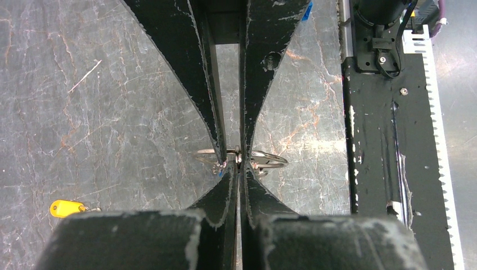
- the yellow tag near (x=63, y=208) approach depth from fingertips: 5 centimetres
- the yellow tag near (x=63, y=208) sideways distance from gripper: left by 24 centimetres
